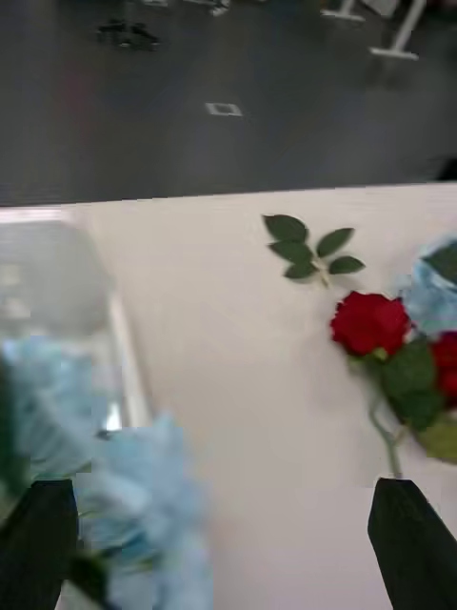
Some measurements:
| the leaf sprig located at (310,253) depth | 0.49 metres |
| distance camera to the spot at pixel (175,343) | 0.37 metres |
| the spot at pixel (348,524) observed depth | 0.30 metres |
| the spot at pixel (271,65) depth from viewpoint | 2.99 metres |
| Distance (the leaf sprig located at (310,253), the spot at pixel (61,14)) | 3.39 metres |
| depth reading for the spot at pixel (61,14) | 2.77 metres |
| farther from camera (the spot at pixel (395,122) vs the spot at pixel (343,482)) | the spot at pixel (395,122) |
